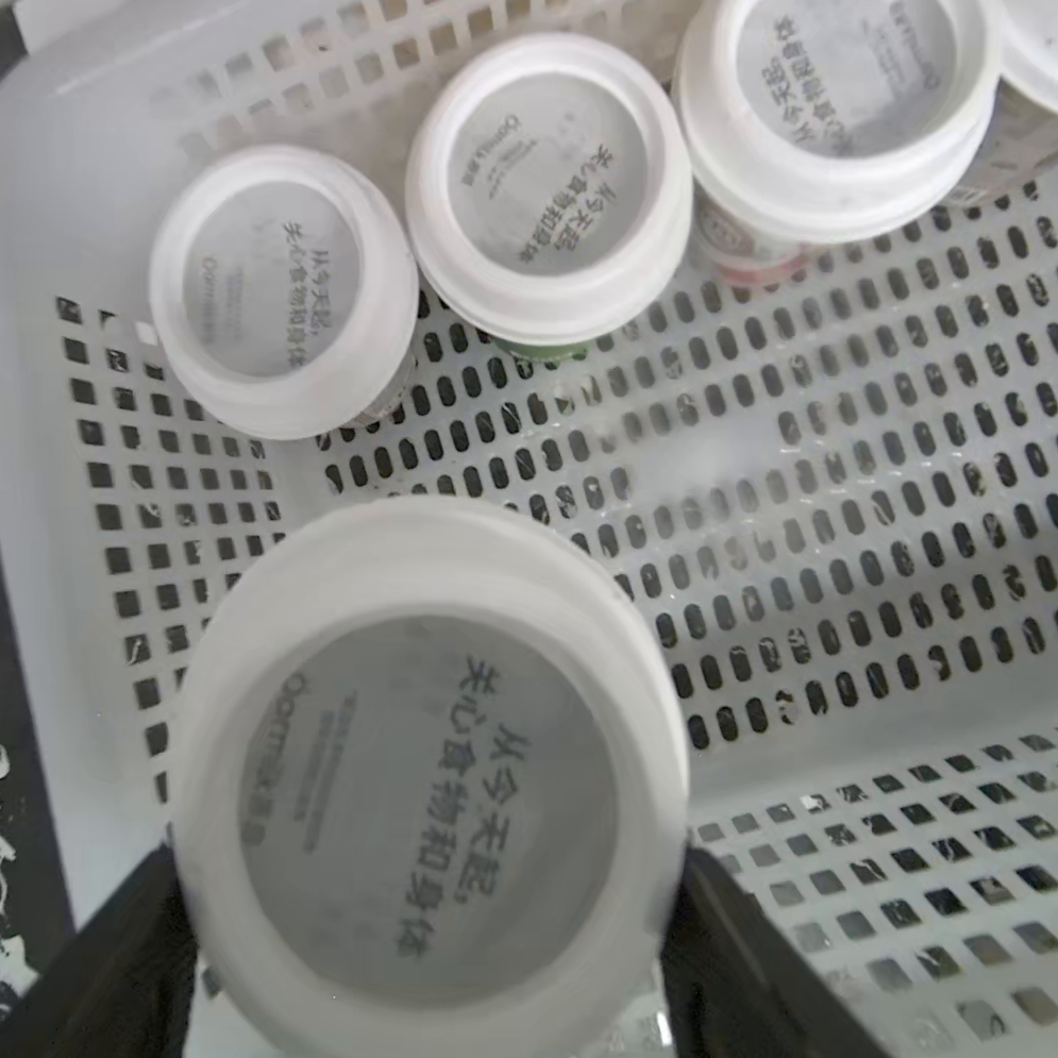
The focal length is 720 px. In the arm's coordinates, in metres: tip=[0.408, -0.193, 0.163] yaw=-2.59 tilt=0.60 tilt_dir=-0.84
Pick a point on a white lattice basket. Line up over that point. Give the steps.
White lattice basket: at (1025, 508)
Where the gripper would land: (434, 886)
Gap right in the image: about 0.169 m
Gap up in the image: about 0.057 m
Image right, in the arm's axes = (cos(yaw), sin(yaw)) = (cos(-2.59), sin(-2.59)) = (-0.852, -0.524)
Image up, in the arm's axes = (-sin(yaw), cos(yaw)) = (0.524, -0.852)
Move = gap right * image right + gap up * image up = 0.169 * (-0.852, -0.524) + 0.057 * (0.524, -0.852) = (-0.114, -0.137) m
Goal = tip + move = (0.408, -0.193) + (-0.114, -0.137) = (0.294, -0.330) m
Distance to move = sqrt((-0.114)^2 + (-0.137)^2) = 0.178 m
Lined up to begin with (within 0.02 m)? 0.178 >= 0.02, so no
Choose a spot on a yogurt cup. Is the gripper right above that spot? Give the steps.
Yogurt cup: at (281, 261)
Where the gripper would land: (434, 886)
Gap right in the image: about -0.049 m
Gap up in the image: about 0.116 m
Image right, in the arm's axes = (cos(yaw), sin(yaw)) = (cos(-2.59), sin(-2.59)) = (-0.852, -0.524)
Image up, in the arm's axes = (-sin(yaw), cos(yaw)) = (0.524, -0.852)
Move = gap right * image right + gap up * image up = -0.049 * (-0.852, -0.524) + 0.116 * (0.524, -0.852) = (0.103, -0.073) m
Goal = tip + move = (0.408, -0.193) + (0.103, -0.073) = (0.511, -0.266) m
Distance to move = sqrt(0.103^2 + (-0.073)^2) = 0.126 m
Lined up (within 0.02 m)? 0.126 >= 0.02, so no
